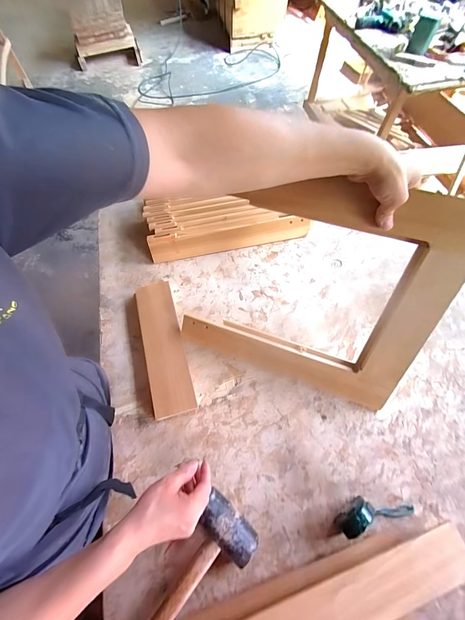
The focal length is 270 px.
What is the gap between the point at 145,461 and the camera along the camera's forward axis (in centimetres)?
53.0

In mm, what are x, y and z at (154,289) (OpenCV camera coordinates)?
(-208, -56, 677)

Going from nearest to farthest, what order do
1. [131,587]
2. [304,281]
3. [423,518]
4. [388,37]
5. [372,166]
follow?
[372,166] < [131,587] < [423,518] < [304,281] < [388,37]

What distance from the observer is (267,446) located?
55.0cm

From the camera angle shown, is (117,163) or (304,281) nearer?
(117,163)

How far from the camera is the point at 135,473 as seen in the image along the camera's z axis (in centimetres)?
51.8

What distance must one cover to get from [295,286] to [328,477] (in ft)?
1.363

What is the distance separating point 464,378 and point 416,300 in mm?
292

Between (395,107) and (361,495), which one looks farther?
(395,107)

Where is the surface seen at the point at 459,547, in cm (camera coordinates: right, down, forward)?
(34.3, 36.2, 45.6)

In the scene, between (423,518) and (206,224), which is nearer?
(423,518)

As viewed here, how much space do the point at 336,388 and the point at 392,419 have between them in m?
0.121

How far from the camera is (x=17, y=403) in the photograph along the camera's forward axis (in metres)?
0.262

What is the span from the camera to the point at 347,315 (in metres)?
0.683

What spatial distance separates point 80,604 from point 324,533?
0.378 metres

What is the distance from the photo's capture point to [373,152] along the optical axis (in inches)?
12.73

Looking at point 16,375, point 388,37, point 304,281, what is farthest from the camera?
point 388,37

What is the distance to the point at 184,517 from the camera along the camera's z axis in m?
0.373

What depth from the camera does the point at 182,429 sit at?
0.557 meters

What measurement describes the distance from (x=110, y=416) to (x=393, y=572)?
511 millimetres

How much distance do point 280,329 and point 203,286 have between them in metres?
0.227

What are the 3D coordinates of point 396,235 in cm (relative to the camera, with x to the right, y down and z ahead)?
(25.4, -12.0, 43.9)

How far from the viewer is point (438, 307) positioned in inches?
18.08
